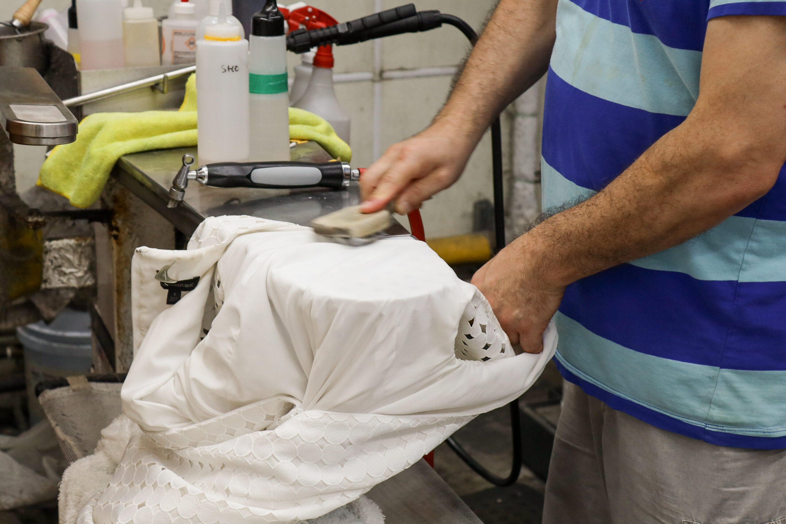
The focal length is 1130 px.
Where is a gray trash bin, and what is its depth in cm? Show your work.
Pixel: (55, 352)
Edge pixels: (31, 422), (79, 311)
Size in the image = sqrt((79 - 31)^2 + (422 - 311)^2) = 121 px
Real size ≈ 24.4 cm
Depth = focal length * real size / size in the image = 1130 * 24.4 / 121 = 227.9 cm
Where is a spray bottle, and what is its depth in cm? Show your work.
Pixel: (324, 94)
Edge pixels: (317, 50), (347, 143)
Size in the image = sqrt((347 - 317)^2 + (143 - 50)^2) = 98 px
Real size ≈ 16.2 cm
Depth = focal length * real size / size in the image = 1130 * 16.2 / 98 = 186.8 cm
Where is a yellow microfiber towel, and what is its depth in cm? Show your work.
Pixel: (149, 133)
Edge pixels: (45, 162), (323, 119)
Size in the image = sqrt((323 - 45)^2 + (162 - 119)^2) = 281 px
Real size ≈ 42.0 cm
Depth = focal length * real size / size in the image = 1130 * 42.0 / 281 = 168.9 cm
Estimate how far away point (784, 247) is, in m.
1.305
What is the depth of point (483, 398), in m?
1.277
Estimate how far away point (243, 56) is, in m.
1.582
